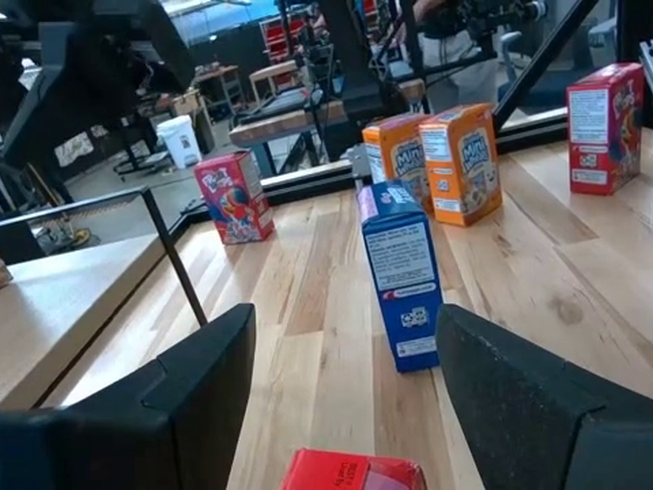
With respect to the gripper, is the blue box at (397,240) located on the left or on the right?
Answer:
right
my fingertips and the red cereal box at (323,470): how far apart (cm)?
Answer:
4.5
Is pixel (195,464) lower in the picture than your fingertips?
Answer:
yes
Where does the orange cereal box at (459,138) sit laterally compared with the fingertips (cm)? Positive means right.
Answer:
14.6
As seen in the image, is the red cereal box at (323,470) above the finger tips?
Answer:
no
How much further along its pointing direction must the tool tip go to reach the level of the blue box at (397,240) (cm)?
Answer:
16.8
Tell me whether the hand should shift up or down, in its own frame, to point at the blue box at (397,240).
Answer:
down
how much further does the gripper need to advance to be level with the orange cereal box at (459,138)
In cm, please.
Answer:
38.6
